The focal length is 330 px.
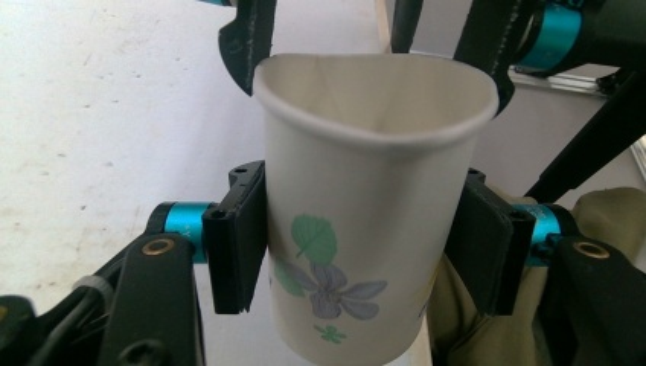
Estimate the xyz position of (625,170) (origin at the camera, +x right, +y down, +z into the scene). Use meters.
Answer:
(0.960, -0.041, 1.042)

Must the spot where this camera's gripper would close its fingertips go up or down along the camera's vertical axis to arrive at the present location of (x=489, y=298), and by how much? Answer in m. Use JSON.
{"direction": "down", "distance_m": 0.020}

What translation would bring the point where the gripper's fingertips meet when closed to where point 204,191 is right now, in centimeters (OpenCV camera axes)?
(-8.7, -0.2, 10.4)

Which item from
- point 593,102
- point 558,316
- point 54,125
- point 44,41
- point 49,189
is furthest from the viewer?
point 593,102

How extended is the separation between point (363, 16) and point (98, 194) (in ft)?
0.885

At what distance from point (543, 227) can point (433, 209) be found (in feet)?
0.083

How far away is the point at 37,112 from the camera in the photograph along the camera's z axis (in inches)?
9.26

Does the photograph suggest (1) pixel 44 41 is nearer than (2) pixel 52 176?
No

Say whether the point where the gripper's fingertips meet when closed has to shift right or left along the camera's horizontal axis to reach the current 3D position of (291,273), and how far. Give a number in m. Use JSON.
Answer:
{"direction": "left", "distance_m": 0.018}

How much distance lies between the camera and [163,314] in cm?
5.1

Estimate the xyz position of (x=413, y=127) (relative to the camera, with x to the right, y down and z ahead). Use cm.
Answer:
(2.8, -1.7, 10.2)

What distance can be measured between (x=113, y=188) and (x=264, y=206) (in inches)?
6.73

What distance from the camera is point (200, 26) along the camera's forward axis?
0.951 feet

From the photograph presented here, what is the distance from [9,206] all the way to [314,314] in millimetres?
223

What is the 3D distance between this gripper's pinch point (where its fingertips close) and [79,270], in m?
0.172

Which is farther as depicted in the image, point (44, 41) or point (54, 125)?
point (44, 41)

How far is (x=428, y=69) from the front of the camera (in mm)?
91

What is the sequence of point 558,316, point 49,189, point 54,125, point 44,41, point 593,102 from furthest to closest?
point 593,102
point 44,41
point 54,125
point 49,189
point 558,316

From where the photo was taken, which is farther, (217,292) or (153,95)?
(153,95)

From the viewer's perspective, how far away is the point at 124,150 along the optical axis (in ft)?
0.744

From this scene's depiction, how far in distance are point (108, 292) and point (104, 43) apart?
287 millimetres

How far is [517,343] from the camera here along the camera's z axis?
0.269 meters

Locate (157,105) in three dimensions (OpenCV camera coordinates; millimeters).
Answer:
(-124, -58, 246)

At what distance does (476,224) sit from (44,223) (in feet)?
0.782

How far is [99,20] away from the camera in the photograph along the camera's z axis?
28.3 cm

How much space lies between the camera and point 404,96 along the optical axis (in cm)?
10.1

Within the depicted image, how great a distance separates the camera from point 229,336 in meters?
0.179
